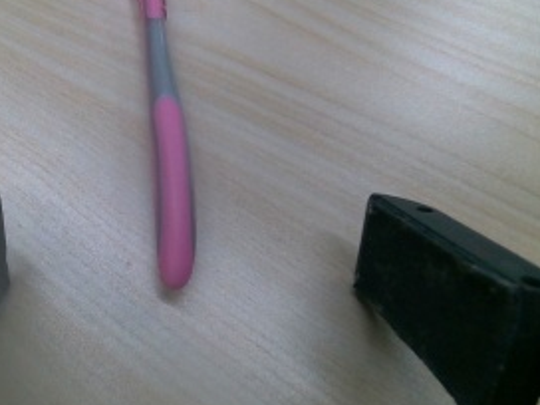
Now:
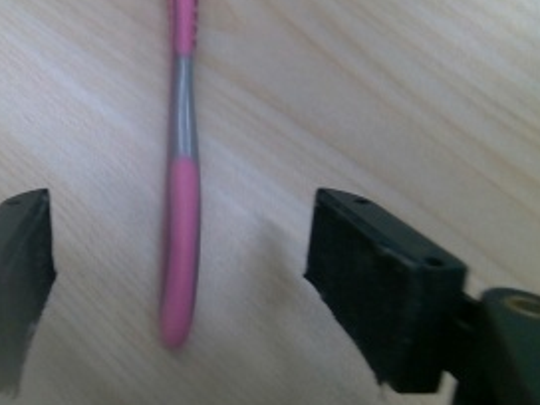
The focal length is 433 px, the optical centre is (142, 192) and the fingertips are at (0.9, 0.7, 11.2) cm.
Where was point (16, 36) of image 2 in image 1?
out of view
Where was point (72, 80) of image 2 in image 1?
[49, 59]
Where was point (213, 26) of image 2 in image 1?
[180, 9]
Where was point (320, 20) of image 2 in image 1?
[283, 0]
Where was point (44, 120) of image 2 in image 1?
[22, 93]
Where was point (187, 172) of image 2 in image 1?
[171, 112]
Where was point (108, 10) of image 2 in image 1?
[80, 4]
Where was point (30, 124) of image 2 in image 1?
[8, 98]
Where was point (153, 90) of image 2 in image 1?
[130, 61]
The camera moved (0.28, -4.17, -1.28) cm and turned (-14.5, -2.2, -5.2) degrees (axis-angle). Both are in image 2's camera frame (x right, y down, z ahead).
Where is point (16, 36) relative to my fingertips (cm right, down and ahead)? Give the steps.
Same point in image 1: out of view, so can't triangulate
Depth by eye ≈ 13.8 cm
Right of the camera = (x - centre x) × depth / focal length = (16 - 142) × 13.8 / 433 = -4.0 cm
Down from the camera = (y - centre y) × depth / focal length = (36 - 192) × 13.8 / 433 = -5.0 cm
From the fingertips = (right, down, depth) - fingertips = (-4.0, -5.0, 13.8) - (0.9, 0.7, 11.2) = (-4.9, -5.7, 2.6) cm
Would closing now pinch that exact spot? no
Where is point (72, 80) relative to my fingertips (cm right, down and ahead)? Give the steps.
Same point in image 1: (49, 59)
Lens distortion: small
Corrected for the turn = (49, 59) rotated by (14.5, 2.2, 5.2) degrees = (75, -81)
Parallax in y = -81 - 80 = -161 px
Pixels from centre = -81 - 192 = -273 px
Depth = (focal length × move down - pixels from centre × move ahead) / parallax = (433 × (-4.17) - (-273) × (-1.28)) / (-161) = (-1805.61 - 349.44) / (-161) = -2155.05 / (-161) = 13.4 cm
Right of the camera = (x - centre x) × depth / focal length = (72 - 142) × 13.4 / 433 = -2.2 cm
Down from the camera = (y - centre y) × depth / focal length = (80 - 192) × 13.4 / 433 = -3.5 cm
From the fingertips = (right, down, depth) - fingertips = (-2.2, -3.5, 13.4) - (0.9, 0.7, 11.2) = (-3.1, -4.2, 2.2) cm
Would closing now pinch that exact spot? no
